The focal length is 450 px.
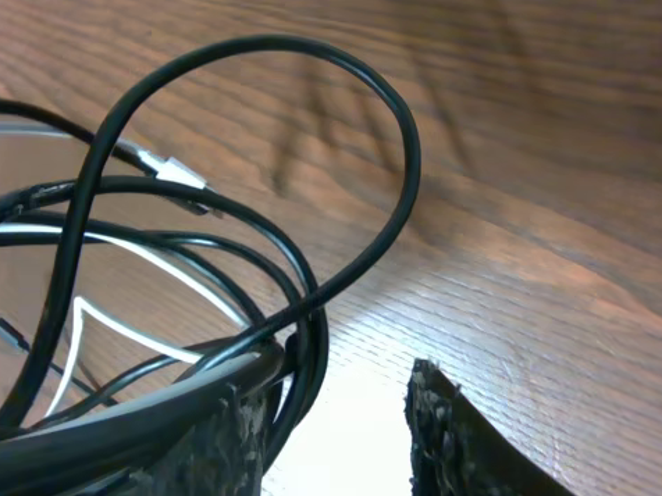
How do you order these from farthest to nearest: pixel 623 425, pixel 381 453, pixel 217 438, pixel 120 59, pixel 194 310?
1. pixel 120 59
2. pixel 194 310
3. pixel 381 453
4. pixel 623 425
5. pixel 217 438

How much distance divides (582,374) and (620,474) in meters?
0.039

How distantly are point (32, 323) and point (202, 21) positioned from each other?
0.247 metres

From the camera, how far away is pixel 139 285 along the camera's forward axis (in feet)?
0.922

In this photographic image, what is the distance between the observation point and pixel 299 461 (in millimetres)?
230

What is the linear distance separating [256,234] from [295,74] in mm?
86

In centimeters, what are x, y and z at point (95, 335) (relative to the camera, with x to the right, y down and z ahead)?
(-15.8, 5.9, 29.9)

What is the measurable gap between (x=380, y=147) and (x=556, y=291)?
99 mm

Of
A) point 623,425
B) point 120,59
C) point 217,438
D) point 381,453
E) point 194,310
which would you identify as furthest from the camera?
point 120,59

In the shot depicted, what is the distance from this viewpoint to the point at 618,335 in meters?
0.172

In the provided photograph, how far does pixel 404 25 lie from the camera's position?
0.209m

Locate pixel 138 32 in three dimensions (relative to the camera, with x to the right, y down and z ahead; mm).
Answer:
(-123, -138, 284)

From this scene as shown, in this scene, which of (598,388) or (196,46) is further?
(196,46)

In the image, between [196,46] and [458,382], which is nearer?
[458,382]

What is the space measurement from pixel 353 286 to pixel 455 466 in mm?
156

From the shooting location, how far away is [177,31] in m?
0.270

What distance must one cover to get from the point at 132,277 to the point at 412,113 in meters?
0.197

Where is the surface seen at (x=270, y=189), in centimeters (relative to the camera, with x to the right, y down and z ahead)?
(-3.2, -3.1, 24.0)

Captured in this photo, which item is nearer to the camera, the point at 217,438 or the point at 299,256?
the point at 217,438

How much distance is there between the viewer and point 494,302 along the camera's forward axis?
0.191 m

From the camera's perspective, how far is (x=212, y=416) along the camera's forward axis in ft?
0.232

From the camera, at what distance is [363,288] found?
0.216m

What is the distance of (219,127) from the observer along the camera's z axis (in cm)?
25.5
